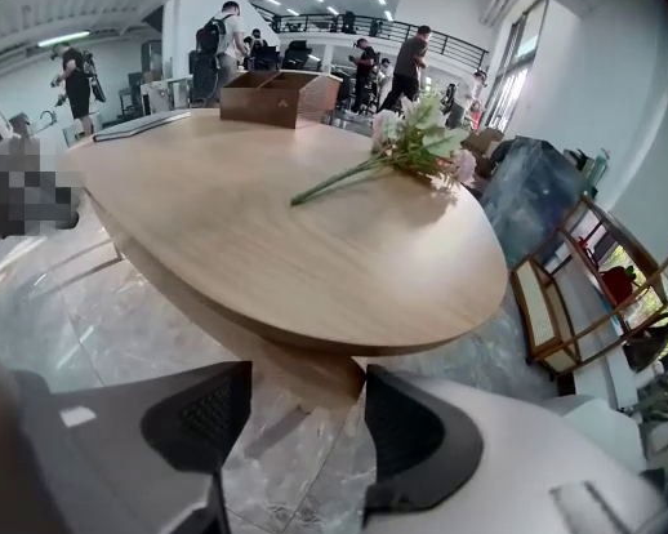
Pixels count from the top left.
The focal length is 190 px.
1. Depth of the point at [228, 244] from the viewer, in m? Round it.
0.09 meters
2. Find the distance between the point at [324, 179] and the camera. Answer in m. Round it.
0.17 meters
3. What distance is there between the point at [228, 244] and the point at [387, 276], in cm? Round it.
8 centimeters
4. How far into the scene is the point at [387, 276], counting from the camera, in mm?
101 millimeters
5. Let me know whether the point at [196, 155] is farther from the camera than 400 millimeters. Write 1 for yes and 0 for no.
0
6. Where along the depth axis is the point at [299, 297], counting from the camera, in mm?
80 millimeters
